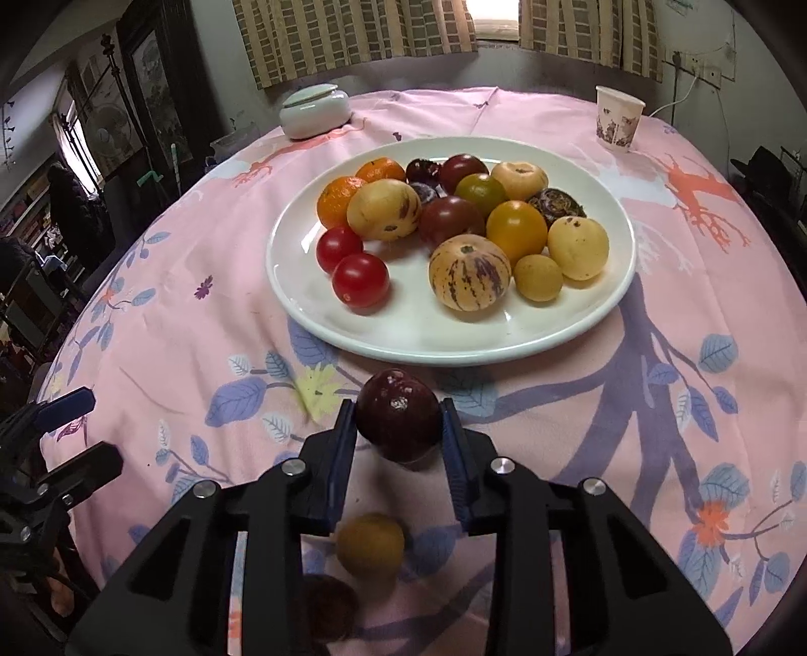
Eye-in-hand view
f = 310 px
The true width of the plum is 3.6 centimeters.
The plum sits 10.7 centimeters from the camera.
